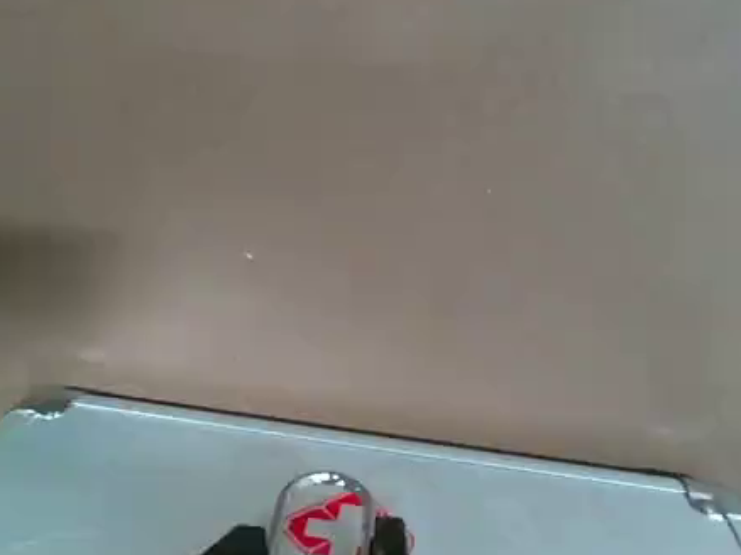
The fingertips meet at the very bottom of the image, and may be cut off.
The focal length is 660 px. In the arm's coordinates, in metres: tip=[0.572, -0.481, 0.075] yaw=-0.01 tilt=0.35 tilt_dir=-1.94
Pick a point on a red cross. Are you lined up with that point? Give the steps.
Red cross: pixel (322, 528)
Where the gripper would land: (319, 540)
Error right in the image ≈ 0.000 m
Error up in the image ≈ 0.001 m
Image right, in the arm's axes = (cos(yaw), sin(yaw)) = (cos(-0.01), sin(-0.01)) = (1.000, -0.010)
Image up, in the arm's axes = (-sin(yaw), cos(yaw)) = (0.010, 1.000)
Move = error right · image right + error up · image up = 0.000 · (1.000, -0.010) + 0.001 · (0.010, 1.000) = (0.000, 0.001) m
Goal = tip + move = (0.572, -0.481) + (0.000, 0.001) = (0.572, -0.480) m
Distance to move = √(0.000² + 0.001²) = 0.001 m
Lined up (within 0.02 m)? 0.001 < 0.02, so yes
